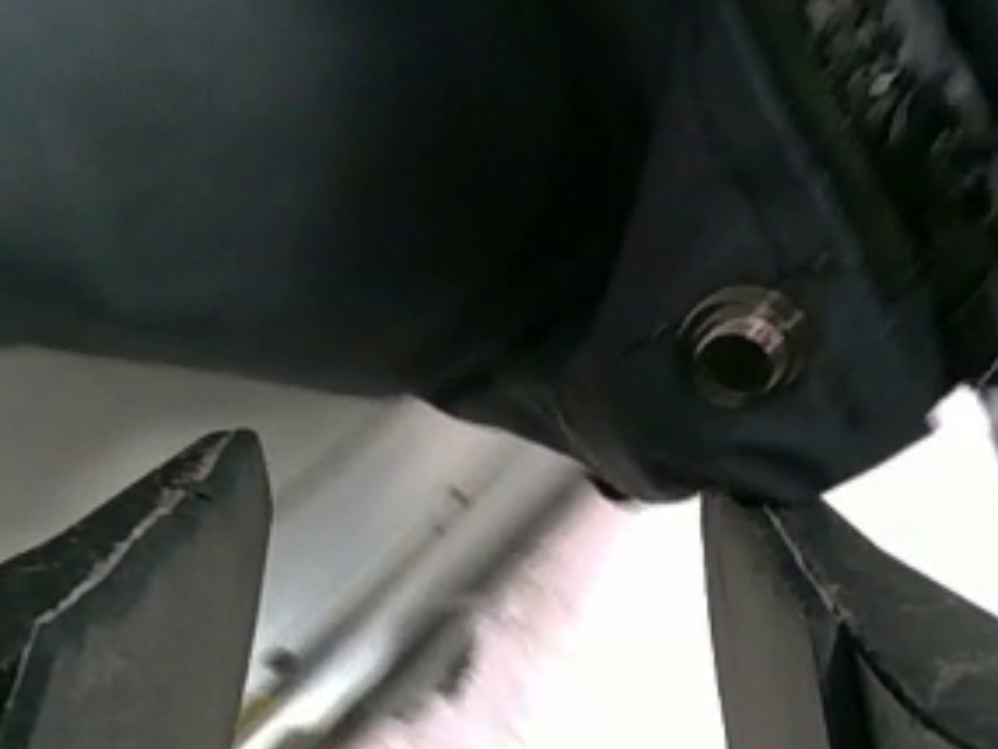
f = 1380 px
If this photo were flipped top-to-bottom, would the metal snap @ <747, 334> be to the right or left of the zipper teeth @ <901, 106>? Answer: left
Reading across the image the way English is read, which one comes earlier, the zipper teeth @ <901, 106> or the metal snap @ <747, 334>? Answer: the metal snap
